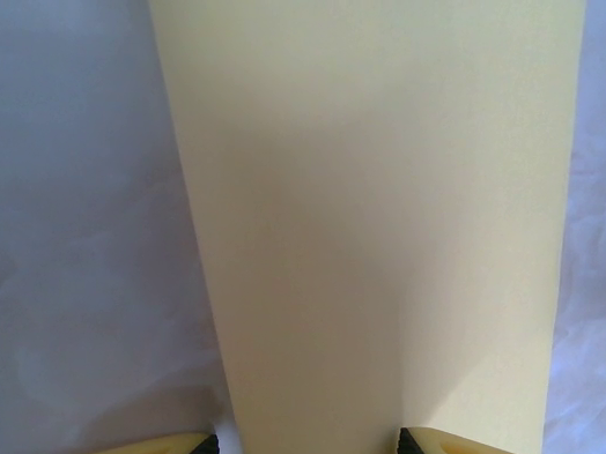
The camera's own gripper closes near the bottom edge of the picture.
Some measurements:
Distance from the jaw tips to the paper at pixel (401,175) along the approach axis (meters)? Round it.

~0.02 m.

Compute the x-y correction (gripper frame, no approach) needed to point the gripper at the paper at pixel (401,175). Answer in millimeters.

Right: 19 mm, then up: 51 mm.

